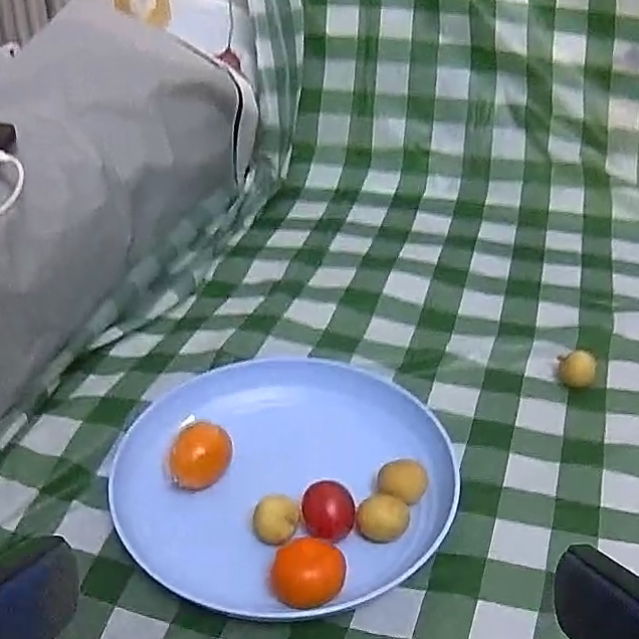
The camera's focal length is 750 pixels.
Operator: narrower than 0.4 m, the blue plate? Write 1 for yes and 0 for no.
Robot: 1
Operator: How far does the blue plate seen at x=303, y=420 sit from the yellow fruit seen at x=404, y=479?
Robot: 0.086 m
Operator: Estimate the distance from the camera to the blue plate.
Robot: 0.469 m
